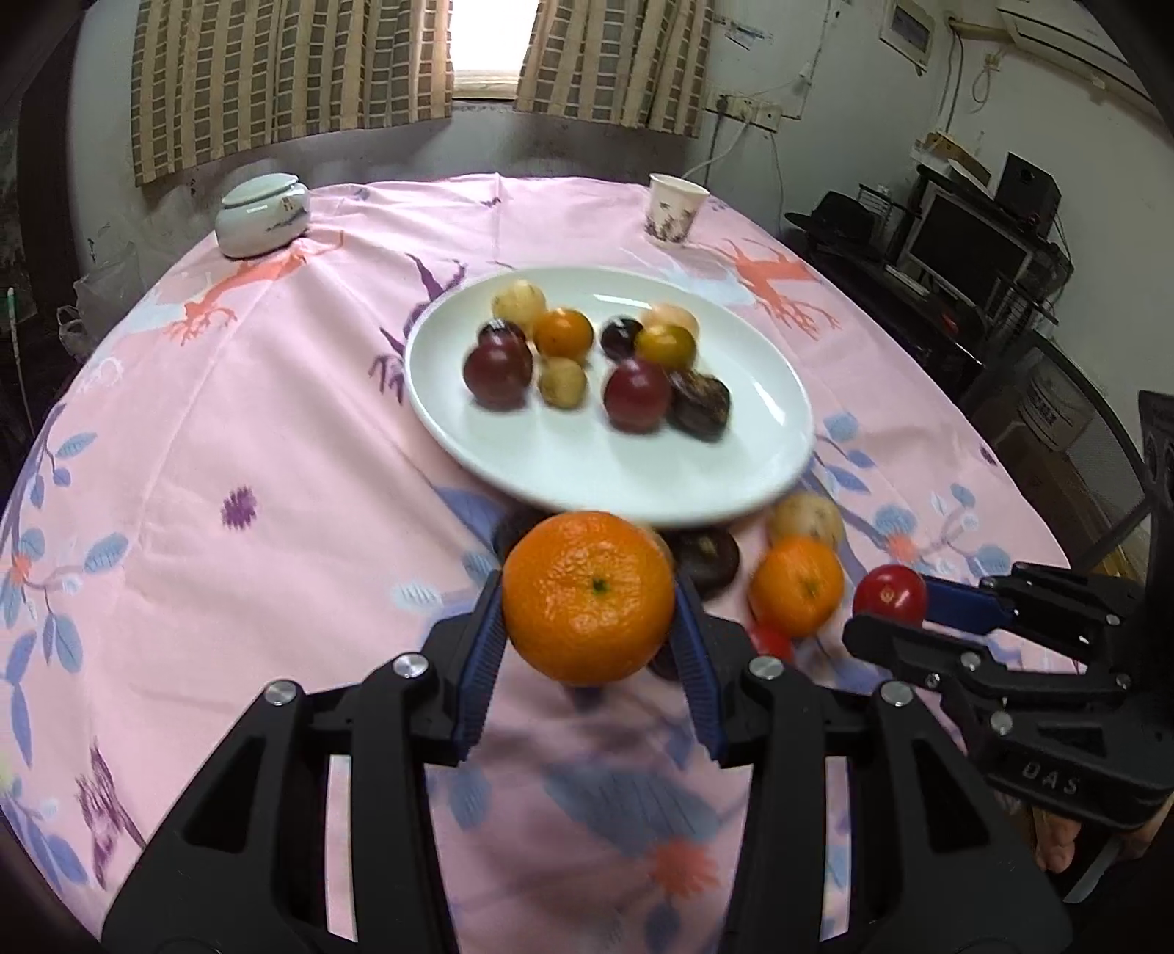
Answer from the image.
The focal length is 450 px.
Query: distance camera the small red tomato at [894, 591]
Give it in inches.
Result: 5.0 inches
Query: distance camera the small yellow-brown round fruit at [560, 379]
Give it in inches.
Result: 10.0 inches
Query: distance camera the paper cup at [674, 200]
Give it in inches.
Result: 17.9 inches
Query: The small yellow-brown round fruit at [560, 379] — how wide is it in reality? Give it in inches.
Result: 1.1 inches
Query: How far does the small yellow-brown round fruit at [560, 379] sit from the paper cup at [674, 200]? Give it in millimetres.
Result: 349 millimetres
